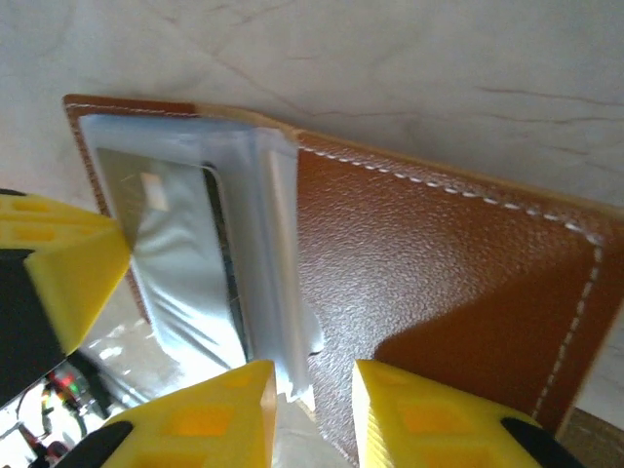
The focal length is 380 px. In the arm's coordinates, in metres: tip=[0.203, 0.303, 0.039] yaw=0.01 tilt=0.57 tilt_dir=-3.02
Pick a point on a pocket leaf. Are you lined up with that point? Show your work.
Pocket leaf: at (278, 253)
Going straight down, the gripper lands at: (338, 347)
Error right in the image ≈ -0.019 m
Error up in the image ≈ 0.022 m
Image right, in the arm's axes = (cos(yaw), sin(yaw)) = (cos(0.01), sin(0.01)) = (1.000, 0.010)
Image up, in the arm's axes = (-sin(yaw), cos(yaw)) = (-0.010, 1.000)
Move = error right × image right + error up × image up = -0.019 × (1.000, 0.010) + 0.022 × (-0.010, 1.000) = (-0.019, 0.022) m
New position = tip + move = (0.203, 0.303) + (-0.019, 0.022) = (0.184, 0.325) m
Distance to move = √((-0.019)² + 0.022²) = 0.029 m
Lined up (within 0.02 m)? 0.029 ≥ 0.02, so no
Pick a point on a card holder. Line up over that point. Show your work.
Card holder: at (439, 283)
Going straight down, the gripper lands at: (338, 347)
Error right in the image ≈ 0.022 m
Error up in the image ≈ 0.031 m
Image right, in the arm's axes = (cos(yaw), sin(yaw)) = (cos(0.01), sin(0.01)) = (1.000, 0.010)
Image up, in the arm's axes = (-sin(yaw), cos(yaw)) = (-0.010, 1.000)
Move = error right × image right + error up × image up = 0.022 × (1.000, 0.010) + 0.031 × (-0.010, 1.000) = (0.022, 0.031) m
New position = tip + move = (0.203, 0.303) + (0.022, 0.031) = (0.225, 0.334) m
Distance to move = √(0.022² + 0.031²) = 0.038 m
Lined up before the move (within 0.02 m)? 0.038 ≥ 0.02, so no
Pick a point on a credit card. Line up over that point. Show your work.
Credit card: at (161, 224)
Going straight down, the gripper lands at: (338, 347)
Error right in the image ≈ -0.061 m
Error up in the image ≈ 0.022 m
Image right, in the arm's axes = (cos(yaw), sin(yaw)) = (cos(0.01), sin(0.01)) = (1.000, 0.010)
Image up, in the arm's axes = (-sin(yaw), cos(yaw)) = (-0.010, 1.000)
Move = error right × image right + error up × image up = -0.061 × (1.000, 0.010) + 0.022 × (-0.010, 1.000) = (-0.061, 0.021) m
New position = tip + move = (0.203, 0.303) + (-0.061, 0.021) = (0.142, 0.324) m
Distance to move = √((-0.061)² + 0.021²) = 0.065 m
Lined up before the move (within 0.02 m)? 0.065 ≥ 0.02, so no
